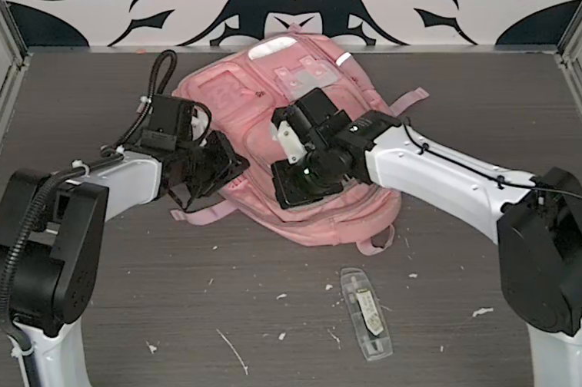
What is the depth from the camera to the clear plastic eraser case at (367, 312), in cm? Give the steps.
Physical size ≈ 14.6 cm
Opposite edges: (348, 265), (386, 360)
Size in the image = √((386 - 348)² + (360 - 265)²) = 102 px
Focal length ≈ 580 px
Distance = focal length · physical size / size in the image = 580 · 14.6 / 102 = 83.0 cm
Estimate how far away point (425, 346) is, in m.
0.857
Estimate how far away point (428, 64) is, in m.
1.254
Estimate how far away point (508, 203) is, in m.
0.535
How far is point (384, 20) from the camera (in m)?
1.240
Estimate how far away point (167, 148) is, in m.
0.807
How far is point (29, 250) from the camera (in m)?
0.522
